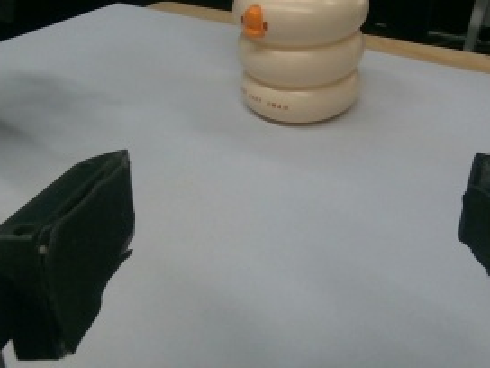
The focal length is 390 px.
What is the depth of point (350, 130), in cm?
30.9
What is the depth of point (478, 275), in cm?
19.6
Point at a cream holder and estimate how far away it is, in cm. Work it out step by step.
Pixel: (301, 40)
Edges: (238, 46), (362, 46)
Span in pixels = 362 − 238 = 124 px
True span ≈ 9.5 cm
Distance from the camera = focal length × true span ÷ span in pixels = 390 × 9.5 ÷ 124 = 29.9 cm
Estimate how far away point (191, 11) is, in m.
0.64
